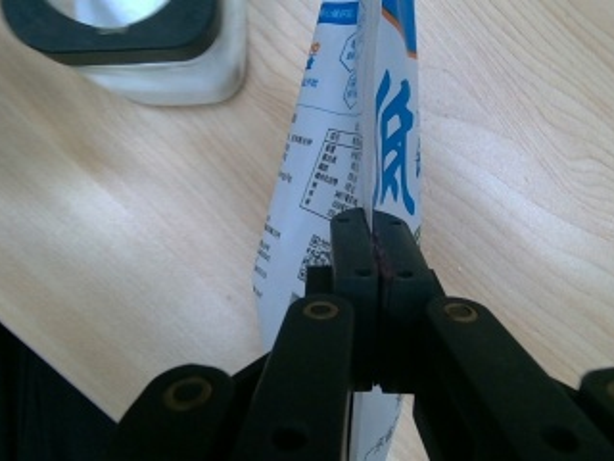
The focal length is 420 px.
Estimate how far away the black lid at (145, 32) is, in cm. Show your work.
True size ≈ 6.8 cm
Endpoints: (14, 32), (217, 32)
Size in the image = 217 − 14 = 203 px
Distance from the camera = focal length × true size / size in the image = 420 × 6.8 / 203 = 14.1 cm
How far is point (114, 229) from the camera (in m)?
0.23
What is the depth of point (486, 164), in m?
0.23
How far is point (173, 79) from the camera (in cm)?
18.7
